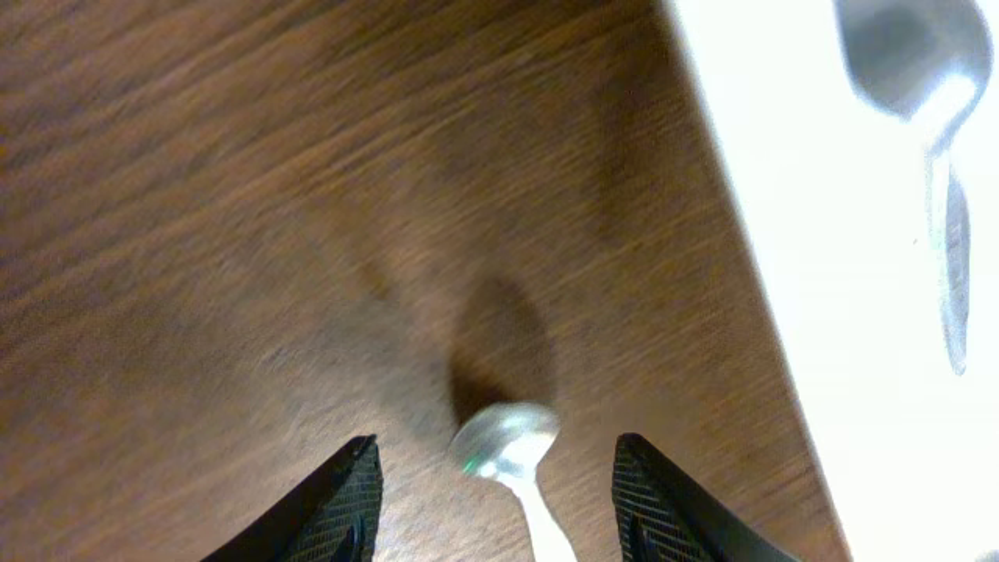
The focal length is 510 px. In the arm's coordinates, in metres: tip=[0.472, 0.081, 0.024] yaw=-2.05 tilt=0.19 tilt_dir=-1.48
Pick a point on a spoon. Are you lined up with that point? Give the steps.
Spoon: pixel (501, 444)
Where the gripper would land: (476, 373)
Offset right in the picture: about 0.006 m
Offset up in the picture: about -0.020 m
Picture right, in the arm's axes = (cos(yaw), sin(yaw)) = (cos(-2.05), sin(-2.05)) = (-0.461, -0.887)
Picture up, in the arm's axes = (-sin(yaw), cos(yaw)) = (0.887, -0.461)
Move = offset right * picture right + offset up * picture up = 0.006 * (-0.461, -0.887) + (-0.020) * (0.887, -0.461) = (-0.021, 0.004) m
Target = tip + move = (0.472, 0.081) + (-0.021, 0.004) = (0.451, 0.085) m
Length of the move = sqrt((-0.021)^2 + 0.004^2) = 0.021 m
Lined up (within 0.02 m)? 0.021 >= 0.02, so no
